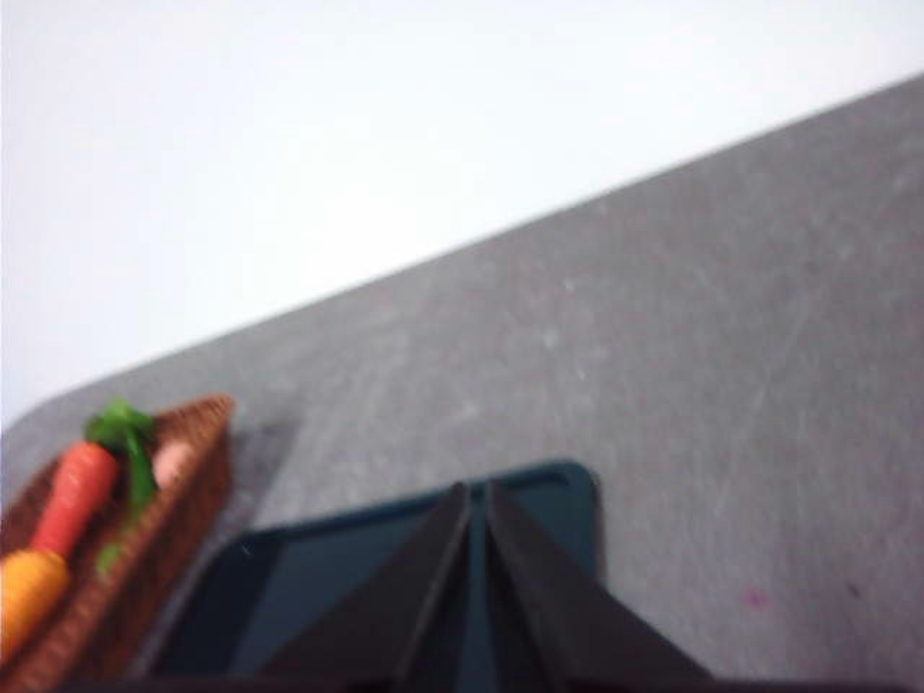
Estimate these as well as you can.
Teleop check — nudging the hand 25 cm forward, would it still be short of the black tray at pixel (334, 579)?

no

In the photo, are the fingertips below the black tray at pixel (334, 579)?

no

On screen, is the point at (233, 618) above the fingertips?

no

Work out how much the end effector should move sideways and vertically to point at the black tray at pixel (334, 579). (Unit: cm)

8.0 cm to the left / 18.9 cm down

